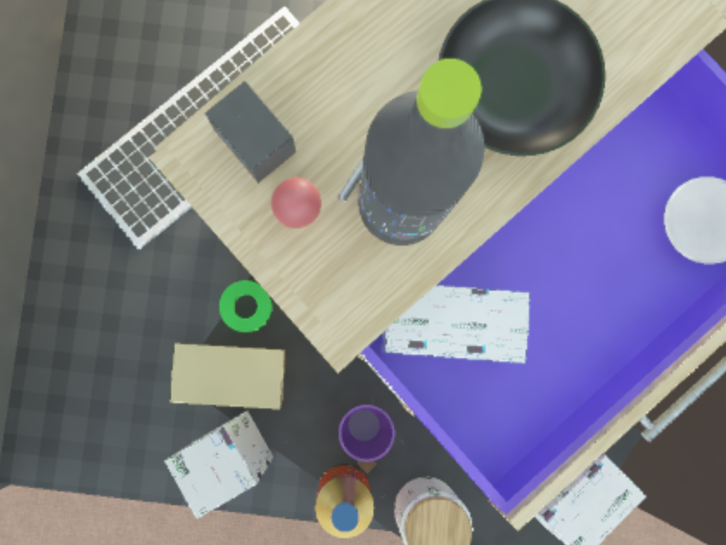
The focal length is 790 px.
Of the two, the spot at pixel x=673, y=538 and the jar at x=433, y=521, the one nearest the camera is the jar at x=433, y=521.
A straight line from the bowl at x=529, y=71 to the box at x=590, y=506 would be four hundred seventy millimetres long.
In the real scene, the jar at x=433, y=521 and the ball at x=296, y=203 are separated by four hundred forty millimetres, point to point.
